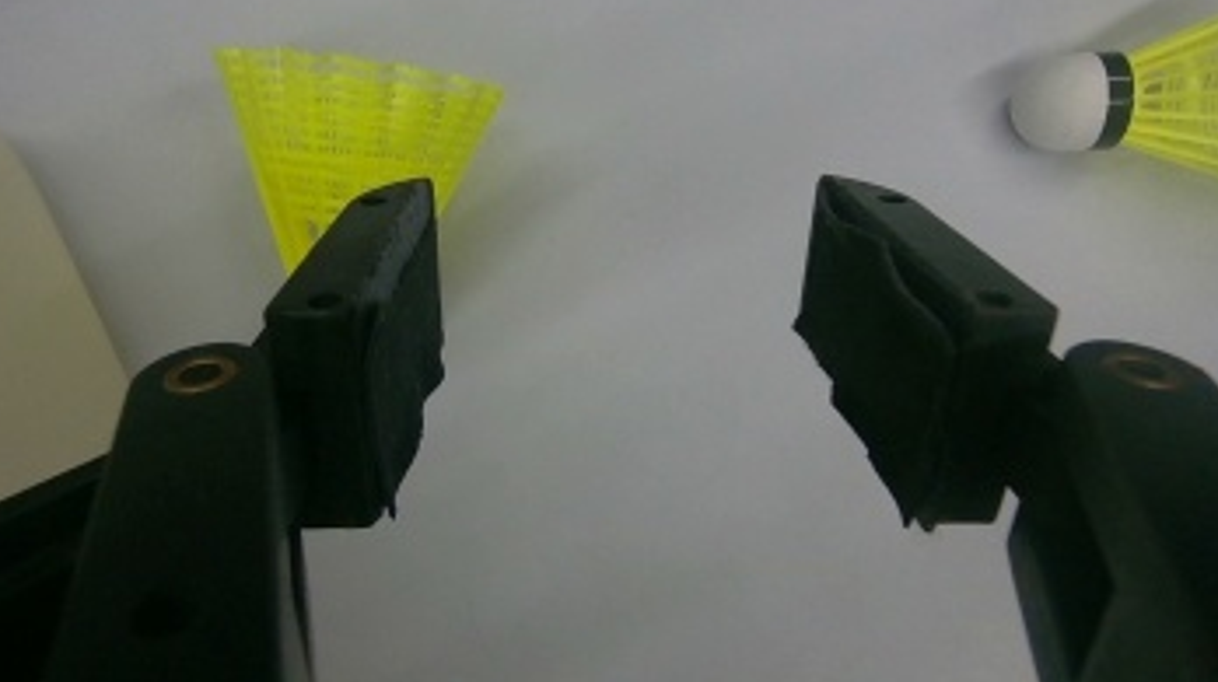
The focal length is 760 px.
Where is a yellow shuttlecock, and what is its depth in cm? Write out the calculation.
Location: (355, 124)
Edges: (253, 160), (489, 83)
Size in pixels = √((489 - 253)² + (160 - 83)²) = 248 px
Actual size ≈ 5.2 cm
Depth = focal length · actual size / size in pixels = 760 · 5.2 / 248 = 15.9 cm
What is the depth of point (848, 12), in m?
0.22
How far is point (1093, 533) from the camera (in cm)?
6.2
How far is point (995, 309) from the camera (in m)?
0.07
